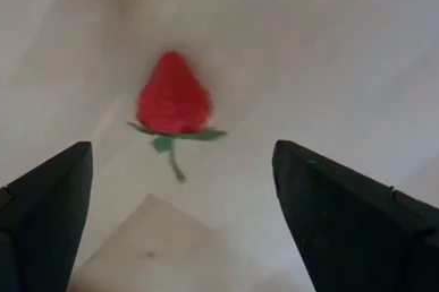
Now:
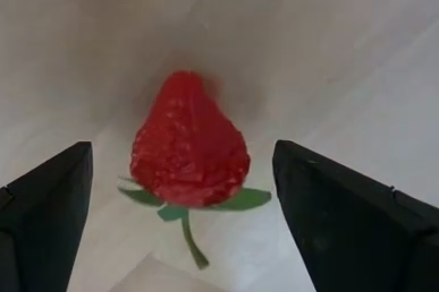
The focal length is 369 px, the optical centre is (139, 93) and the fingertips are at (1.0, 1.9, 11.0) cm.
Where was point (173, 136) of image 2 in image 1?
[162, 91]
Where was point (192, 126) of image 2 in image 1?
[174, 85]
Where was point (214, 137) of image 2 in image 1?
[189, 91]
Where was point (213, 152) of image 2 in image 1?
[188, 100]
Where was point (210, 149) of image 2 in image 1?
[185, 99]
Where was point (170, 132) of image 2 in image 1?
[161, 89]
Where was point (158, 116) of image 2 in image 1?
[154, 79]
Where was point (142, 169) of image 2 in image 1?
[142, 112]
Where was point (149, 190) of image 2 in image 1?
[146, 126]
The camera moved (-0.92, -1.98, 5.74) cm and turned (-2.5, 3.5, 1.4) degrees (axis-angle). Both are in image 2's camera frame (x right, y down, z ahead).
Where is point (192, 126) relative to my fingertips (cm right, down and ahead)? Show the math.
Match in image 1: (174, 85)
Lens distortion: small
With the camera's turn undone = (174, 85) rotated by (2.5, -3.5, -1.4) degrees = (151, 68)
Disparity in y = 68 - 126 = -58 px
Pixels from centre = 68 - 93 = -25 px
Depth = (focal length × move down - pixels from centre × move ahead) / disparity = (369 × (-1.98) - (-25) × 5.74) / (-58) = (-730.62 - (-143.5)) / (-58) = -587.12 / (-58) = 10.1 cm
Right of the camera = (x - centre x) × depth / focal length = (192 - 139) × 10.1 / 369 = 1.5 cm
Down from the camera = (y - centre y) × depth / focal length = (126 - 93) × 10.1 / 369 = 0.9 cm
From the fingertips = (right, down, depth) - fingertips = (1.5, 0.9, 10.1) - (1.0, 1.9, 11.0) = (0.5, -1.0, -0.9) cm
Between the fingers? maybe
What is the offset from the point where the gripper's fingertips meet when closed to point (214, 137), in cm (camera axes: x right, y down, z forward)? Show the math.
Match in image 1: (189, 91)
Lens distortion: small
With the camera's turn undone = (189, 91) rotated by (2.5, -3.5, -1.4) degrees = (166, 74)
Disparity in y = 74 - 137 = -63 px
Pixels from centre = 74 - 93 = -19 px
Depth = (focal length × move down - pixels from centre × move ahead) / disparity = (369 × (-1.98) - (-19) × 5.74) / (-63) = (-730.62 - (-109.06)) / (-63) = -621.56 / (-63) = 9.9 cm
Right of the camera = (x - centre x) × depth / focal length = (214 - 139) × 9.9 / 369 = 2.0 cm
Down from the camera = (y - centre y) × depth / focal length = (137 - 93) × 9.9 / 369 = 1.2 cm
From the fingertips = (right, down, depth) - fingertips = (2.0, 1.2, 9.9) - (1.0, 1.9, 11.0) = (1.0, -0.7, -1.1) cm
Between the fingers? maybe
